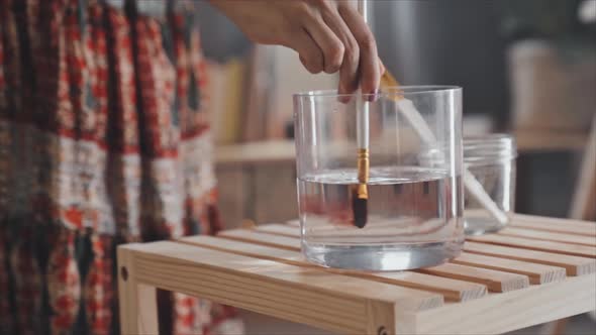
Q: closer one? the surface at [58, 57] / the wooden slat @ [438, 270]
A: The wooden slat @ [438, 270].
Q: Compute the depth of the brass ferrule of brush @ [363, 174] in camera coordinates. Measure in m.
A: 1.23 m.
Q: Is the camera more than 3 m away from the clear glass jar @ [391, 182]?
A: No.
Q: The paintbrush @ [431, 138] is how far from the camera? Measure in m.
A: 1.23 m.
Q: Estimate the distance that separates the wooden slat @ [438, 270] and the clear glass jar @ [391, 182]. Measure in m.
A: 0.08 m.
Q: How far away from the viewer does the surface at [310, 24] sit? Measure in m.
A: 1.24 m.
Q: Relative to the surface at [369, 123], how far back does the surface at [191, 63] sit? Measure in m.
A: 0.59 m.
